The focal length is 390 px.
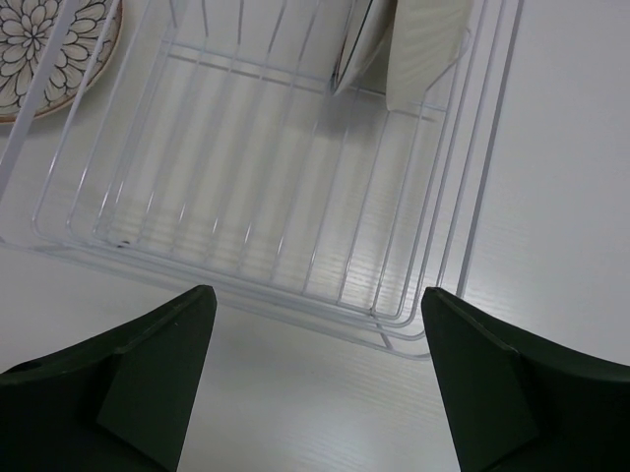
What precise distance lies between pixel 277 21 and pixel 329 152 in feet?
0.485

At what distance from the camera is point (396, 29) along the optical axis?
8.97 inches

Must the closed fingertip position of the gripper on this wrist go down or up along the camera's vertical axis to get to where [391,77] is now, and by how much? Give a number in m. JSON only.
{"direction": "up", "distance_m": 0.130}

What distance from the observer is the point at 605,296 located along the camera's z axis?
13.55 inches

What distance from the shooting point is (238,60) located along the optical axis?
378 millimetres

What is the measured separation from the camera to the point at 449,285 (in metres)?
0.347

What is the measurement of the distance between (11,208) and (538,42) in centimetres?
53.3

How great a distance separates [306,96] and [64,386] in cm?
35.0

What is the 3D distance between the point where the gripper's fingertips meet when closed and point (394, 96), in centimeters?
18.1

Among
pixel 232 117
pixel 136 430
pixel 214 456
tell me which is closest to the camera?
pixel 136 430

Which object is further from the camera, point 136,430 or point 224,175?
point 224,175

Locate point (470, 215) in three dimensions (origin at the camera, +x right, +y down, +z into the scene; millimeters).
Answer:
(136, -23, 356)

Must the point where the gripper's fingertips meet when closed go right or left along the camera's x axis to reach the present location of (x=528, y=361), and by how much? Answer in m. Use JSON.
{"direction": "right", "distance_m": 0.044}

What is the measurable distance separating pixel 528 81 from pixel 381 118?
149 mm

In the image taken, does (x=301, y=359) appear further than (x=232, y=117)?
No

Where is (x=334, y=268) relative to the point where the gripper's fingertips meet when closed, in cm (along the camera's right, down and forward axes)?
(1.4, 0.4, 20.0)

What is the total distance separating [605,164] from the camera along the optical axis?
0.360 m

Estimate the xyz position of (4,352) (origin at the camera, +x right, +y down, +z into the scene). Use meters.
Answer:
(-0.282, 0.099, 0.340)

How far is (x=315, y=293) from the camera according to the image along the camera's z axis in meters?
0.346

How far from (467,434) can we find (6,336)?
1.315 feet

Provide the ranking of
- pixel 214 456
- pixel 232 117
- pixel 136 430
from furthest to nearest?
pixel 232 117
pixel 214 456
pixel 136 430

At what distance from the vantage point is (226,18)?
0.385 metres

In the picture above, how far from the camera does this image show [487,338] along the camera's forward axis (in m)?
0.093

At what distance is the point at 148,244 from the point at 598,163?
1.398ft

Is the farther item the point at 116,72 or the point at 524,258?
the point at 116,72

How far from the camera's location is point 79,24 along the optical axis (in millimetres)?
384

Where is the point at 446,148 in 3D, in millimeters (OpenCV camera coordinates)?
(117, -87, 365)
